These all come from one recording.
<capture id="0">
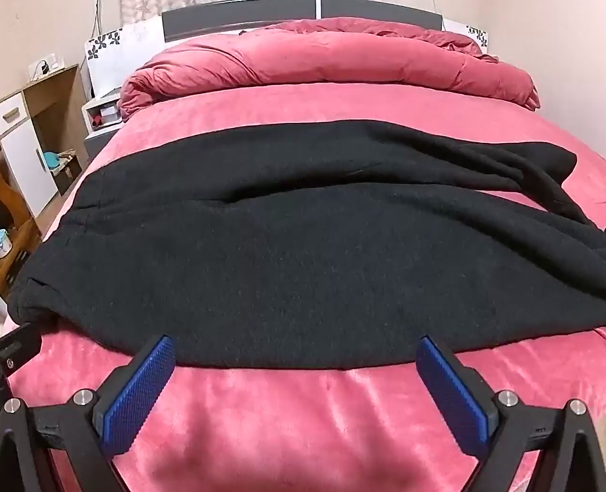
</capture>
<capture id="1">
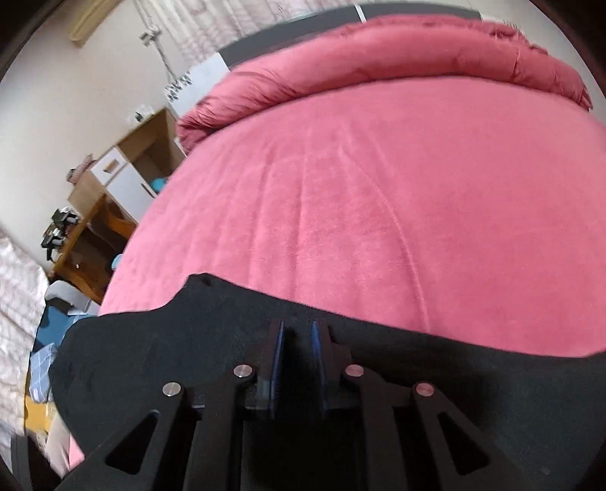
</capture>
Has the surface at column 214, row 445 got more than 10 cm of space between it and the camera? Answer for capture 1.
No

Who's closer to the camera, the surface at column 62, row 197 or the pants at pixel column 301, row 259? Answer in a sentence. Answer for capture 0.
Of the surface at column 62, row 197 and the pants at pixel column 301, row 259, the camera is closer to the pants at pixel column 301, row 259.

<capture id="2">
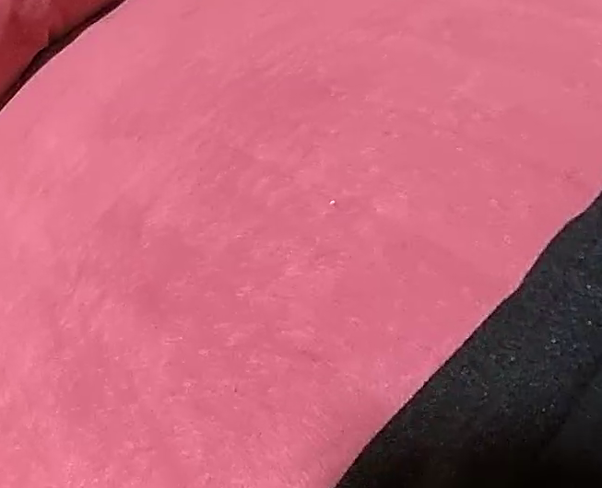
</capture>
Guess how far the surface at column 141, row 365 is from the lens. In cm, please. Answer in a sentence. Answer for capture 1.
The distance between the lens and the surface at column 141, row 365 is 16.5 cm.

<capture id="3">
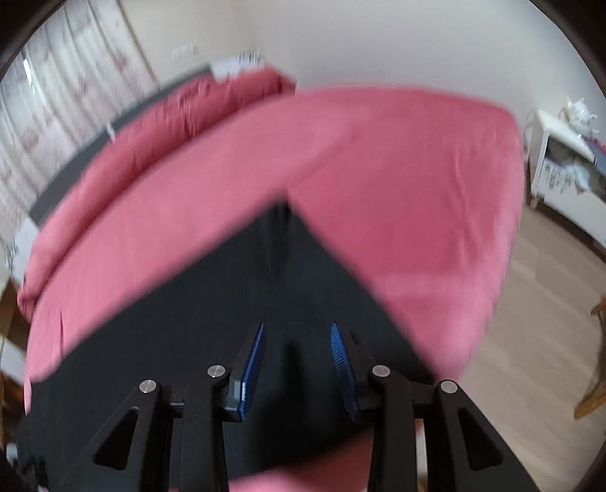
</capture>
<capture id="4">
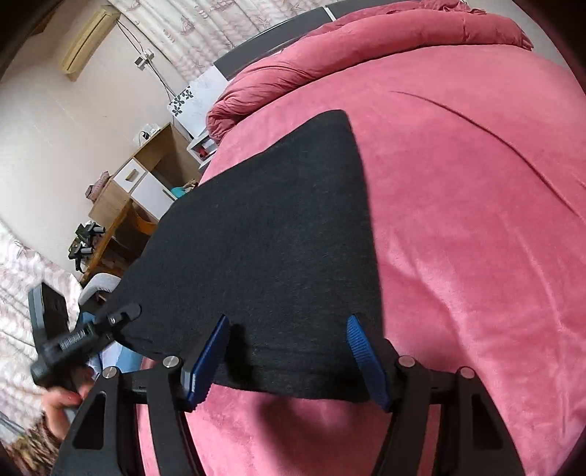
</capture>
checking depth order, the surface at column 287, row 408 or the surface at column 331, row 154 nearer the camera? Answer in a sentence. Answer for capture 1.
Of the surface at column 331, row 154 and the surface at column 287, row 408, the one nearer the lens is the surface at column 287, row 408.

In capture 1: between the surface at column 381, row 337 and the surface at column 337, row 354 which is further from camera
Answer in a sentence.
Between the surface at column 381, row 337 and the surface at column 337, row 354, the one lying at greater depth is the surface at column 381, row 337.

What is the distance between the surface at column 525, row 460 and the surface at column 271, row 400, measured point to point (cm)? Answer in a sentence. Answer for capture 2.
The 3D distance between the surface at column 525, row 460 and the surface at column 271, row 400 comes to 7.0 cm.

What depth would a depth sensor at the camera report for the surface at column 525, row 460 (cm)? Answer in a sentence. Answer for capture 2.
Seen from the camera, the surface at column 525, row 460 lies at a depth of 10.1 cm.

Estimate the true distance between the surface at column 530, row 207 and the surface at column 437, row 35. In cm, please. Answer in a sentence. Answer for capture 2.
The surface at column 530, row 207 and the surface at column 437, row 35 sit about 11.1 cm from each other.

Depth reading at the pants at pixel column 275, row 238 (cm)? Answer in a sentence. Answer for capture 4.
The pants at pixel column 275, row 238 appear at a camera distance of 19.7 cm.

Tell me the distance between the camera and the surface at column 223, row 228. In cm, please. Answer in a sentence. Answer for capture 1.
From the look of it, the surface at column 223, row 228 is 26.3 cm from the camera.

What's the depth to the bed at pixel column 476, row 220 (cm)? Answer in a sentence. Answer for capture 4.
The bed at pixel column 476, row 220 appears at a camera distance of 13.3 cm.

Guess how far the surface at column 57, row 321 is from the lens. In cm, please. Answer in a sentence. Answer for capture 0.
Looking through the camera, the surface at column 57, row 321 is about 22.6 cm away.

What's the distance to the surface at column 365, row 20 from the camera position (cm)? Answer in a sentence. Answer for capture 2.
The surface at column 365, row 20 is at a depth of 26.1 cm.

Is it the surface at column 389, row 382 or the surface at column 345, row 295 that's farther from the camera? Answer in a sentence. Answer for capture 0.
Of the surface at column 389, row 382 and the surface at column 345, row 295, the one with the larger depth is the surface at column 345, row 295.

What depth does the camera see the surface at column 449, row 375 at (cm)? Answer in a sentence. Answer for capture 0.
The estimated depth of the surface at column 449, row 375 from the camera is 8.0 cm.

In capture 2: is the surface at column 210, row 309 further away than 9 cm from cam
Yes

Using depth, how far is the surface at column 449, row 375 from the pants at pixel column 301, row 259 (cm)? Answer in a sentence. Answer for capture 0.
The direct distance between the surface at column 449, row 375 and the pants at pixel column 301, row 259 works out to 20.4 cm.

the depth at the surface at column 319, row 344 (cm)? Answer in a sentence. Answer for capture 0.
The surface at column 319, row 344 appears at a camera distance of 22.1 cm.

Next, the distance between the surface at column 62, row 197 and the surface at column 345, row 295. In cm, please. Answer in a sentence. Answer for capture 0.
The surface at column 62, row 197 and the surface at column 345, row 295 sit about 186.0 cm from each other.

